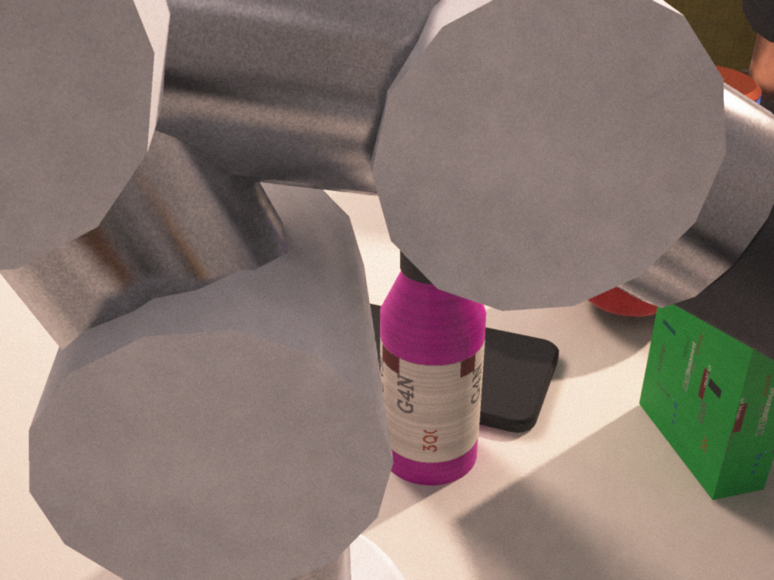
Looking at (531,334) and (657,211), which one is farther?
(531,334)

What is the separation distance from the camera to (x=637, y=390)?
47.9cm

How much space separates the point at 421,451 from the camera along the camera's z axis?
1.342 feet

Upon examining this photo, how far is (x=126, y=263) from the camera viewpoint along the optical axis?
19.6cm

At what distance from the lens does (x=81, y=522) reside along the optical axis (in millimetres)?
216

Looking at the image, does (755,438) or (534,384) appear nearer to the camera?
(755,438)

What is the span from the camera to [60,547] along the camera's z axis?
1.279 ft

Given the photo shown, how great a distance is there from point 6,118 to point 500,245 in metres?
0.118

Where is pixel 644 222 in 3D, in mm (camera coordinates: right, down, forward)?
(65, -17, 224)

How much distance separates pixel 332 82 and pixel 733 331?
0.490 feet

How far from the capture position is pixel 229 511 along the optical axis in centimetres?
21.9

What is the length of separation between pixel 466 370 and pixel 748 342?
142 mm

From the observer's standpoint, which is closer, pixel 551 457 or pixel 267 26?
pixel 267 26

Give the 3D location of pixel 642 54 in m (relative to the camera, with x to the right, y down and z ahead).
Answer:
(0.058, -0.053, 0.200)

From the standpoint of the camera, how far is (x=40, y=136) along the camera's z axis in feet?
0.534

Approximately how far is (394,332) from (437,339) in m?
0.019

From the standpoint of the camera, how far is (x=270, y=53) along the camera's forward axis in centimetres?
18.9
